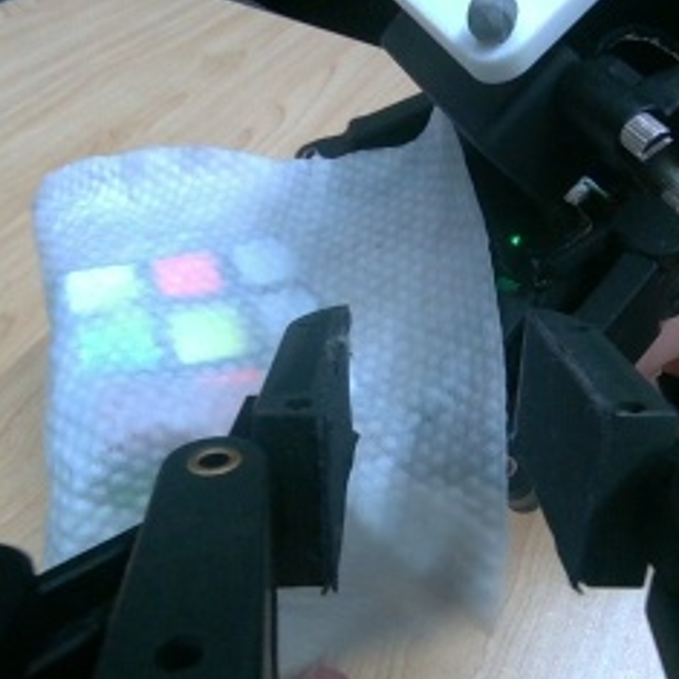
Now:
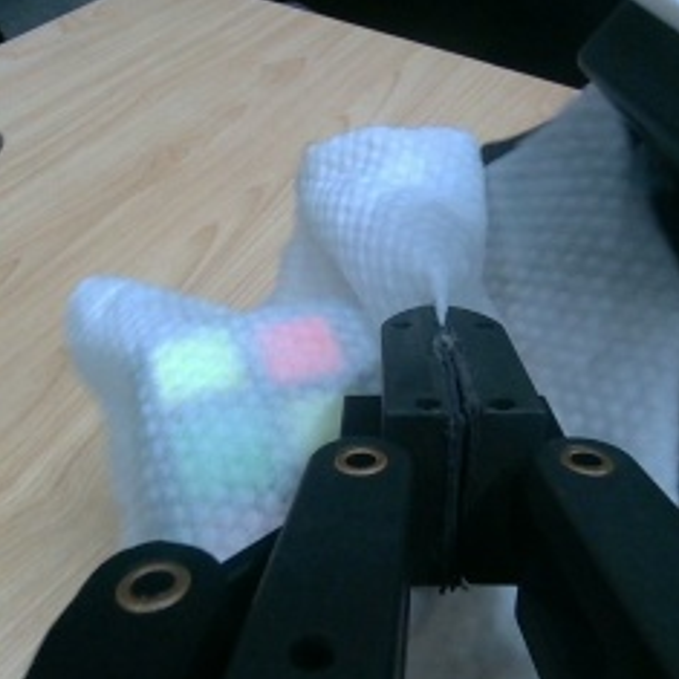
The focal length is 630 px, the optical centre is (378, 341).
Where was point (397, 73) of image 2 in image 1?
[332, 67]
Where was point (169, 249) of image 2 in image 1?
hidden
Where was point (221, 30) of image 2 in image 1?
[163, 21]
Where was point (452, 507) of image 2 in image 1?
moved
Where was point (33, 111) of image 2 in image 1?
out of view
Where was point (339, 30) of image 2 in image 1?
[278, 25]
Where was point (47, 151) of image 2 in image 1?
out of view
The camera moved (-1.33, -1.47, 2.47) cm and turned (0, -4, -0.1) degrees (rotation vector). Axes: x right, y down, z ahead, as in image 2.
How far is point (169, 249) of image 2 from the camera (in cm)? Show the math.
Match in image 1: hidden, so can't triangulate
Estimated depth ≈ 29.8 cm
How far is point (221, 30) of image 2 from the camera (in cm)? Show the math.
Match in image 1: (163, 21)
Lens distortion: small
Corrected for the turn = (163, 21) rotated by (0, 4, 0.1) degrees = (212, 27)
Shift in x = 212 - 221 = -9 px, too small to triangulate
Estimated depth ≈ 44.1 cm
